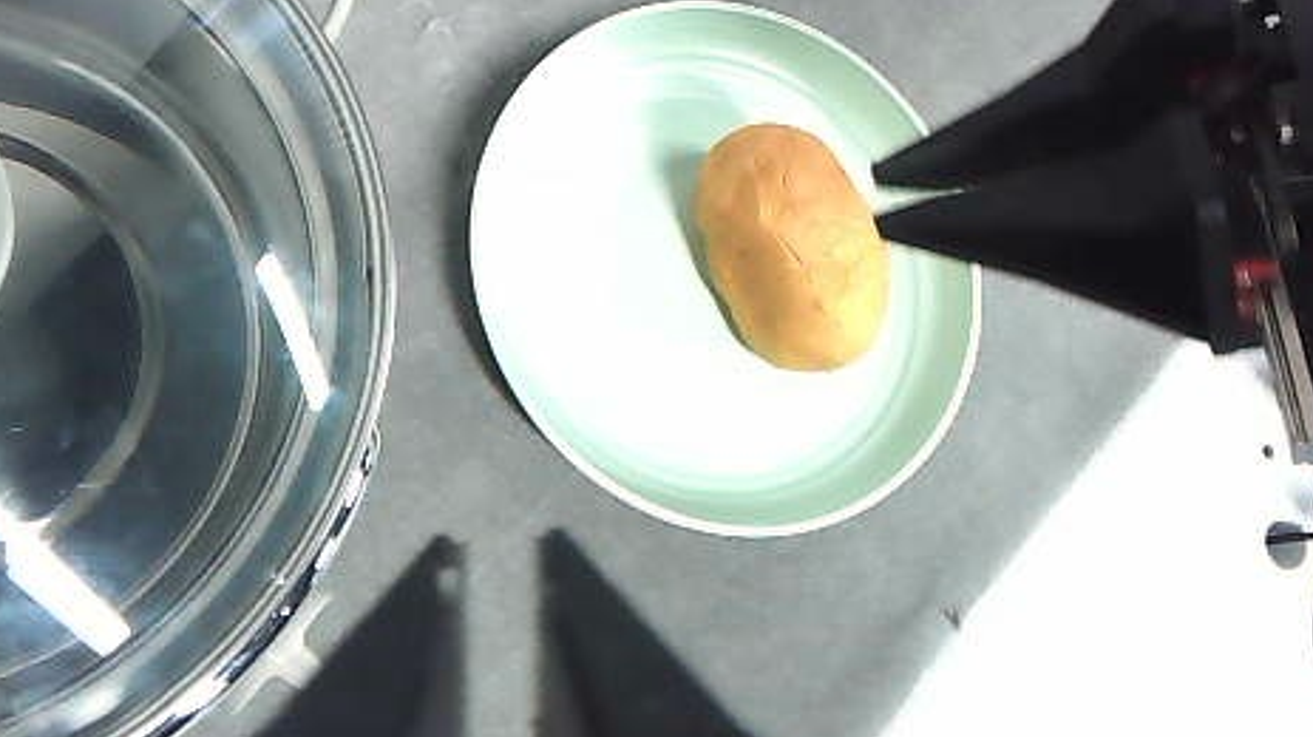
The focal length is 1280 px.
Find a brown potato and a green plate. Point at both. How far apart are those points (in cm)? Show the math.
Brown potato: at (795, 245), depth ≈ 45.2 cm
Green plate: at (616, 347), depth ≈ 48.1 cm
Gap across the image ≈ 7.1 cm
Depth gap = 48.1 - 45.2 = 2.9 cm
Total distance = sqrt(gap across the image^2 + depth gap^2) = sqrt(7.1^2 + 2.9^2) = 7.7 cm
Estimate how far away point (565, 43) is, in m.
0.477
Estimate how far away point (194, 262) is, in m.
0.404
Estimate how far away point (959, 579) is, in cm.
49.1
